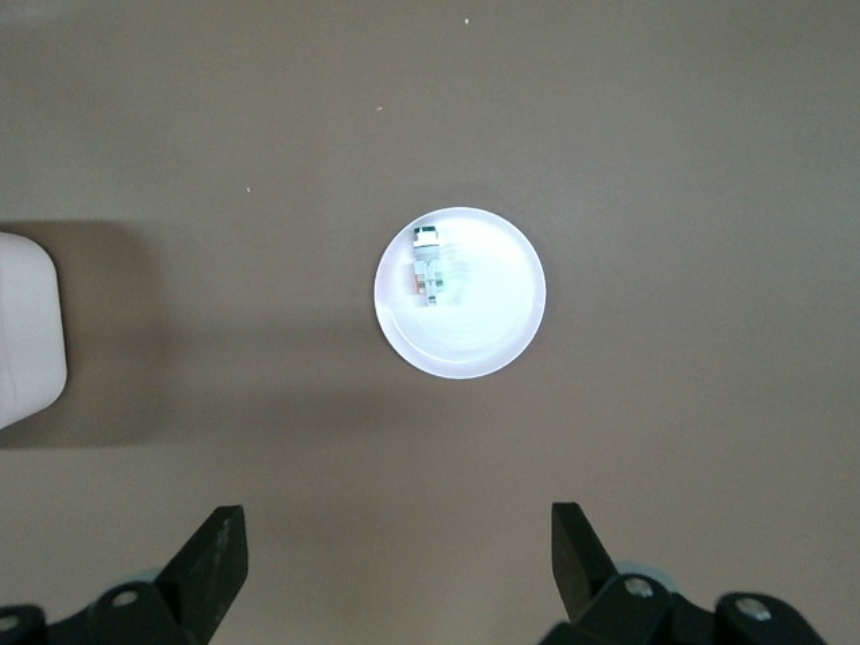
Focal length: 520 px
Distance between end-effector fingertips and the pink plate seen at (460, 294)? Give it in centimeters.
42.6
